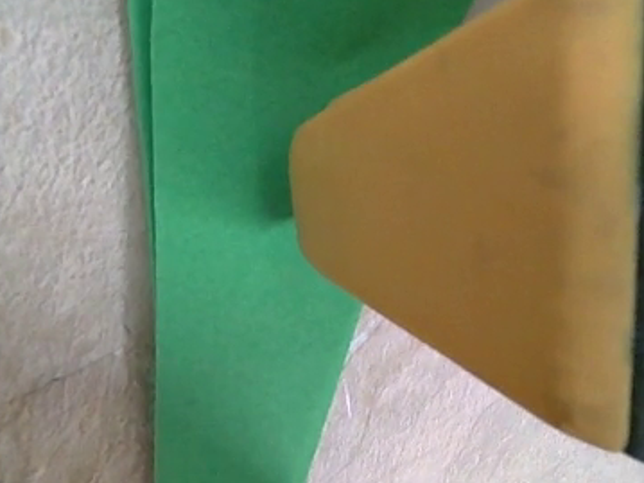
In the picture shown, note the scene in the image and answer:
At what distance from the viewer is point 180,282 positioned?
0.250 ft

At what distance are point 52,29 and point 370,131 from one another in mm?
32

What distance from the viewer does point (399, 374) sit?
0.332 feet

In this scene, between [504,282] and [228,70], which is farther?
[228,70]

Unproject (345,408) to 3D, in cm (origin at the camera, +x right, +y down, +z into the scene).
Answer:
(0.3, 2.3, 9.5)

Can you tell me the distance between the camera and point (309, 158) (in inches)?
2.89

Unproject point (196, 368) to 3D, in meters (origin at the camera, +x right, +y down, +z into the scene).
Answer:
(-0.014, 0.015, 0.078)

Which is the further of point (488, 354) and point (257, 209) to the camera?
point (257, 209)

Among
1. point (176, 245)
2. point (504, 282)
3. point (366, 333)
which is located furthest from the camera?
point (366, 333)

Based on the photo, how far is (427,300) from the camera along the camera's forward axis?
0.062 meters

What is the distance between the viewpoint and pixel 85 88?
0.229ft

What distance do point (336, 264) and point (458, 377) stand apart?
4.6 cm

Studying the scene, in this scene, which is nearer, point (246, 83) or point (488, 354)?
point (488, 354)

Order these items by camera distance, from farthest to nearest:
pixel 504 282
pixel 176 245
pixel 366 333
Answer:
pixel 366 333, pixel 176 245, pixel 504 282

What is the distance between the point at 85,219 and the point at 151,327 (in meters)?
0.014

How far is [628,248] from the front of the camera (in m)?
0.048

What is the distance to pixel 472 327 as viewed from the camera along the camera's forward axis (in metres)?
0.058

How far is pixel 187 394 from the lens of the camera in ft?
0.256

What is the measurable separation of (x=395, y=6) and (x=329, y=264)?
37 mm

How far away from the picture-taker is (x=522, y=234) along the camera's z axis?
52mm

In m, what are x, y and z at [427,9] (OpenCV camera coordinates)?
(0.014, -0.030, 0.096)

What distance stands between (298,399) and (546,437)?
60mm

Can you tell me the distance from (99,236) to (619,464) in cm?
12.0
